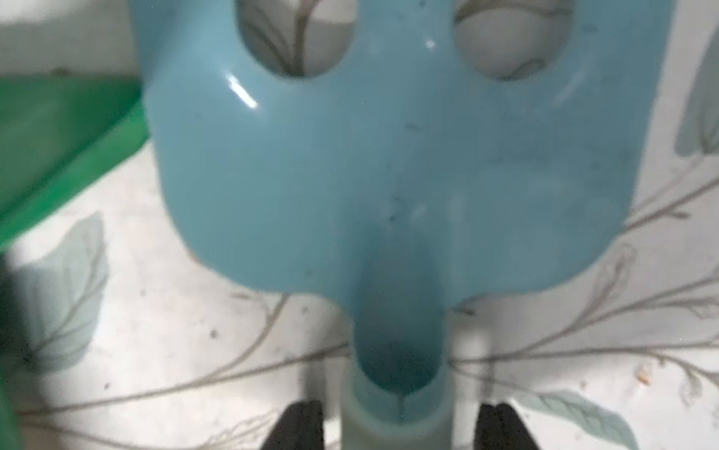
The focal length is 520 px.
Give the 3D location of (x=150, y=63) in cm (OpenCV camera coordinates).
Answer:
(-2.6, -1.9, 6.6)

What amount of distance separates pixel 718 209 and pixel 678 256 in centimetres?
1.0

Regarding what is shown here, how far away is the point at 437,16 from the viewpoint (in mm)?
61

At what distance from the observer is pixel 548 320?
0.321 ft

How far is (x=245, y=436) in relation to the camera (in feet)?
0.366

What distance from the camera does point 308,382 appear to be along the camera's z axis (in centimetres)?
10.4

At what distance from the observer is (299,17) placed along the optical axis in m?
0.067

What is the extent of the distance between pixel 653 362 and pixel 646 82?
0.202 feet

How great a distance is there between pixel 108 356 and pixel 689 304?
104mm

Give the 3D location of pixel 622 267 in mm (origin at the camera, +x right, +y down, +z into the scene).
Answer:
(47, 7, 91)

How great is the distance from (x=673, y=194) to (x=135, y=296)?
9.0cm

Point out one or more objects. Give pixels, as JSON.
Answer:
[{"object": "pale blue hand rake", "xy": [392, 175]}]

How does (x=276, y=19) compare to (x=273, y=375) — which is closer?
(x=276, y=19)

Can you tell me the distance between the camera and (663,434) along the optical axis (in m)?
0.117

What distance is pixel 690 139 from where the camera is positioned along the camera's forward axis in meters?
0.077

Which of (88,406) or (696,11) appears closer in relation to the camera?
(696,11)

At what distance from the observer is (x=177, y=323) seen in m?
0.095
